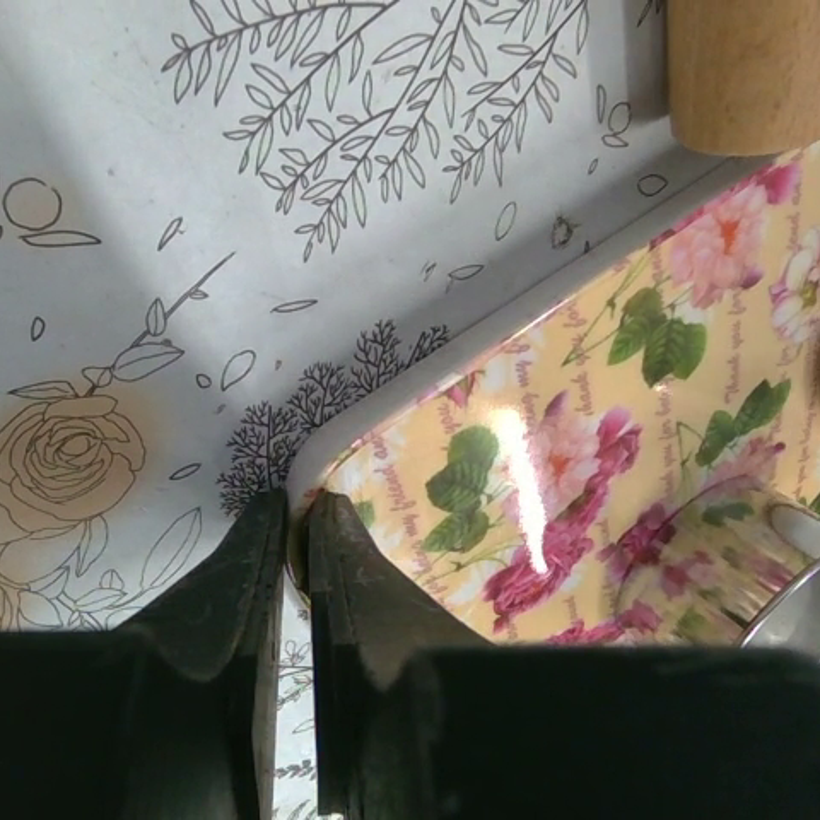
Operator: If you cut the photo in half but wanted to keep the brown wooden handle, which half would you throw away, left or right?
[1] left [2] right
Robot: 1
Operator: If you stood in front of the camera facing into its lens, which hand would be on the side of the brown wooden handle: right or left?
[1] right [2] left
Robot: 2
